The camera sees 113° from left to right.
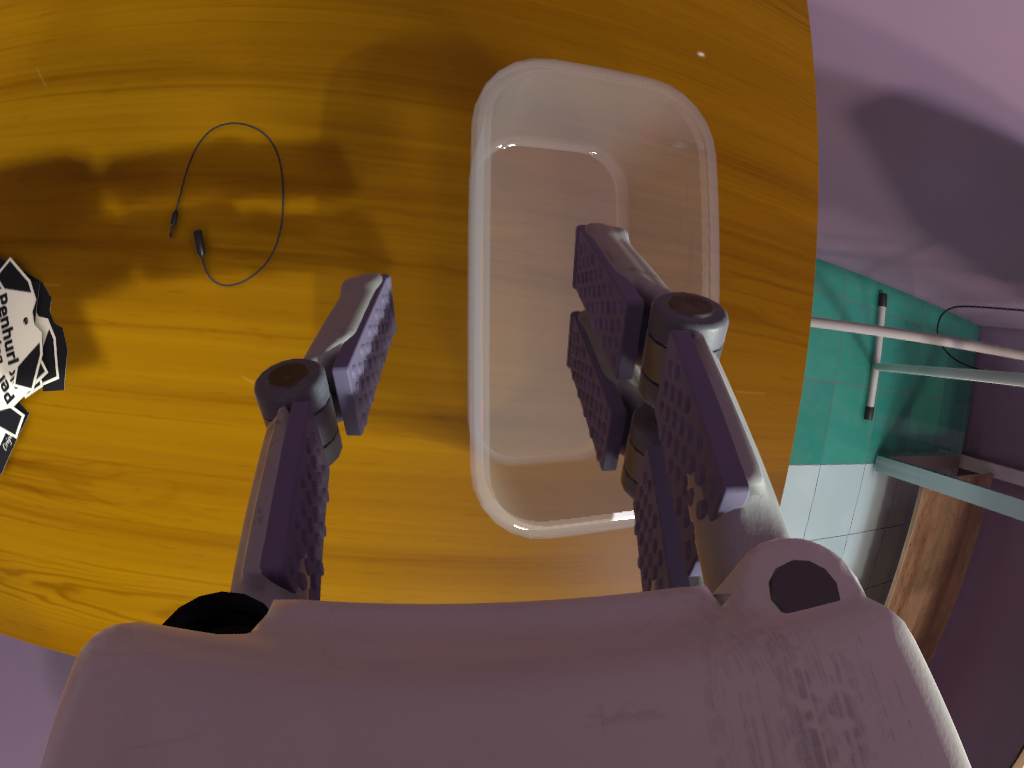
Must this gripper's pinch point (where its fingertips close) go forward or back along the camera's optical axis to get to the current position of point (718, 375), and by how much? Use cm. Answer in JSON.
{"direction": "back", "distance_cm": 5.6}

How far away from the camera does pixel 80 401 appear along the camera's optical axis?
172mm

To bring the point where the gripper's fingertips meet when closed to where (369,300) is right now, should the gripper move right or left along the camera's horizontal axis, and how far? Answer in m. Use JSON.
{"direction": "left", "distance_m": 0.028}

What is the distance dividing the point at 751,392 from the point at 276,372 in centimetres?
23.9

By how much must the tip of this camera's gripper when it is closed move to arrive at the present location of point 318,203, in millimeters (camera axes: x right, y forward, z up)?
(-71, 62, 59)

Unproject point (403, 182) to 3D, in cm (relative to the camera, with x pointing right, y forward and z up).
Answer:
(-4.5, 19.9, 8.3)

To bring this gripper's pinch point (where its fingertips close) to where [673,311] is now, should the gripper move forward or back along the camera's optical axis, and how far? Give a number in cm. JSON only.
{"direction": "back", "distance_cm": 4.1}

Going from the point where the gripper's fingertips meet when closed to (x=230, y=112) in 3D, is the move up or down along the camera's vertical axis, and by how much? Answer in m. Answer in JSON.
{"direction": "up", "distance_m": 0.100}

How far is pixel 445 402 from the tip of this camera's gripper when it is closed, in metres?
0.091

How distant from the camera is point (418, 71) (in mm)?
193

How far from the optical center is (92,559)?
0.589ft

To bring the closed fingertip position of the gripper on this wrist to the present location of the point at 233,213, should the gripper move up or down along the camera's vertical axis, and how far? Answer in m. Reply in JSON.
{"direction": "up", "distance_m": 0.056}

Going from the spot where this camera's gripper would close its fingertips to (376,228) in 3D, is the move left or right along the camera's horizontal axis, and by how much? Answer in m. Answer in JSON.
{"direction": "left", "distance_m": 0.048}

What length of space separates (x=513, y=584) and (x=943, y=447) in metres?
2.061

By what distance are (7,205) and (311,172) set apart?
6.20 inches

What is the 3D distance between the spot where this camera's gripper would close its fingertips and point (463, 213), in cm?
9.7

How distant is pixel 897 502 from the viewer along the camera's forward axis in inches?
55.92

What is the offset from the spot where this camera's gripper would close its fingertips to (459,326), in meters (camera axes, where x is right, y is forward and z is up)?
(-0.014, 0.083, 0.010)

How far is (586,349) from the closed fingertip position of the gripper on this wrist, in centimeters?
2.7

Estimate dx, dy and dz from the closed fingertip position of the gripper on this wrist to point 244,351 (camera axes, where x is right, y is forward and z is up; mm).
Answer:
(-101, 61, -1)
